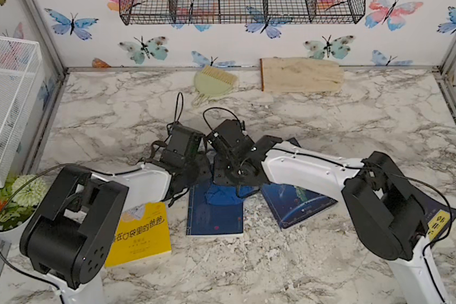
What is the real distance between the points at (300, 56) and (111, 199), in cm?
86.4
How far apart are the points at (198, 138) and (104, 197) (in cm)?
31.6
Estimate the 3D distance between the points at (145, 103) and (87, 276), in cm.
70.0
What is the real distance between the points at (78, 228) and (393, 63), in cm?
107.0
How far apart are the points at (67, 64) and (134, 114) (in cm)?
30.9
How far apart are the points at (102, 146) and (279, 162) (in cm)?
57.1
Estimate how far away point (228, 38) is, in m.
1.20
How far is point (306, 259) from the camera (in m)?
0.88
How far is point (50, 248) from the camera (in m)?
0.50
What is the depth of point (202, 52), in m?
1.23
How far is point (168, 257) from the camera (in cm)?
87.6
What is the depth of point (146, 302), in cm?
82.3
